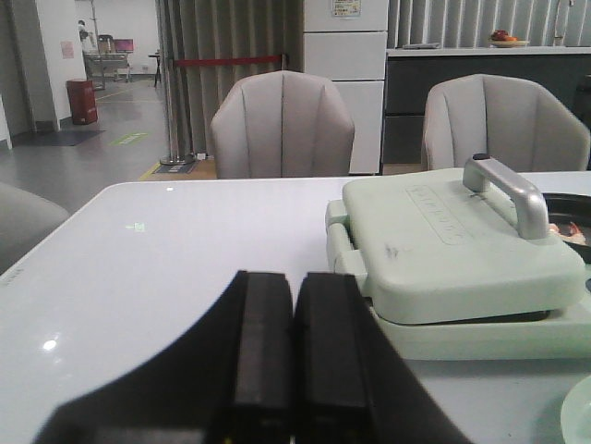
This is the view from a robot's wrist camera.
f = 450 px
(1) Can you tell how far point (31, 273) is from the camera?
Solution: 56.9 cm
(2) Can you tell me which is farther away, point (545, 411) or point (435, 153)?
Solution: point (435, 153)
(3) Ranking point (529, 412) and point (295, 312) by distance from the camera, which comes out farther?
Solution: point (529, 412)
